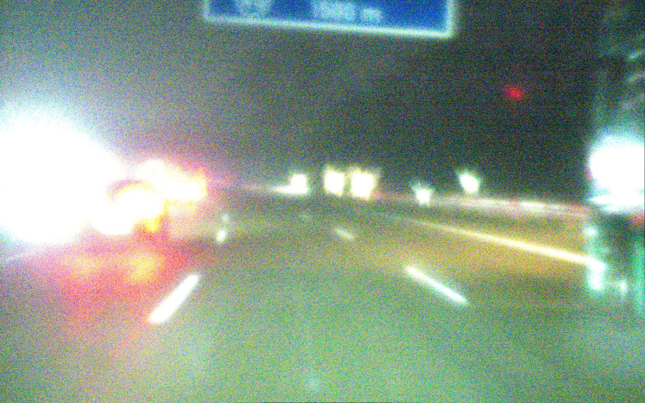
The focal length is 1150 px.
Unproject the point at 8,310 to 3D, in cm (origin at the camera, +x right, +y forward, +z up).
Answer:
(-362, 1337, -131)

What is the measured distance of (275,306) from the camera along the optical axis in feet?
47.1

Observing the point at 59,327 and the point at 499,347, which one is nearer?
the point at 499,347

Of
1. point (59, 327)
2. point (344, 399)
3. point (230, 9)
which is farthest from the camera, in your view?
point (230, 9)

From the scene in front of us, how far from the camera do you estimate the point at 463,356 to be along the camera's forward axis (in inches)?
397

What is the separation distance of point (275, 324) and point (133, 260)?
1228 centimetres

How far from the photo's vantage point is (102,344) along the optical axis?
1107cm

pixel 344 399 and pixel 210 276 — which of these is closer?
pixel 344 399

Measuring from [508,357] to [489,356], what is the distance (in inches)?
6.3

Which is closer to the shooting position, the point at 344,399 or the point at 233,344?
the point at 344,399

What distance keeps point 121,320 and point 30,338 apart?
143 cm

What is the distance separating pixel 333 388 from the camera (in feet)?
27.9

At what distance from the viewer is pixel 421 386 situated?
8731 millimetres

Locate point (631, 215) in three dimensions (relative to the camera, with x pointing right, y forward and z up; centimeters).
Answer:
(317, 1173, -18)

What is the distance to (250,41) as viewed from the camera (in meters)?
29.8

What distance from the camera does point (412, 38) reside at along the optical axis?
30.0 meters

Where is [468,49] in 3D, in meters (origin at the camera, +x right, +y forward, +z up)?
(3.87, 30.08, 3.85)

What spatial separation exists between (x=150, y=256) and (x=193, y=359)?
14135mm

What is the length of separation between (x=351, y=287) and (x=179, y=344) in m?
6.06

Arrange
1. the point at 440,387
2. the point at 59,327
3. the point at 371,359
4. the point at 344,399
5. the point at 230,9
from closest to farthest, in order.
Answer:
the point at 344,399 → the point at 440,387 → the point at 371,359 → the point at 59,327 → the point at 230,9

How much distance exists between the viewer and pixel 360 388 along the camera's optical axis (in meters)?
8.54

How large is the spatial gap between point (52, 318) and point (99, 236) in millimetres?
11153

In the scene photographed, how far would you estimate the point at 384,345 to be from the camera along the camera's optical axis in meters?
10.9
